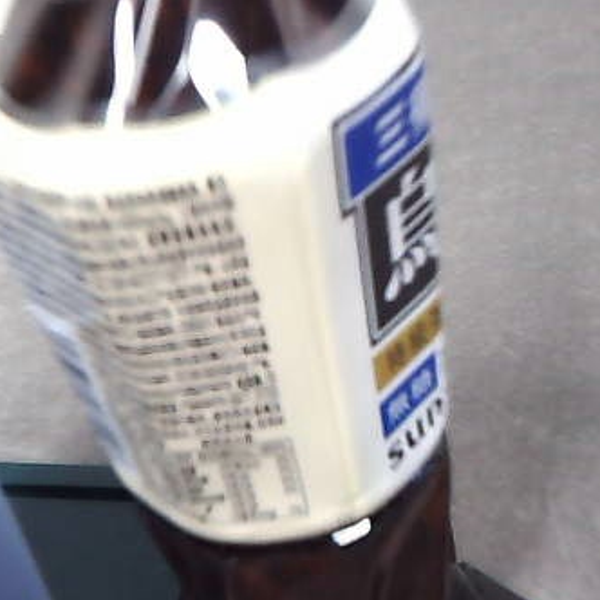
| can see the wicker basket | N. |
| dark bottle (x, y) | (232, 331) |
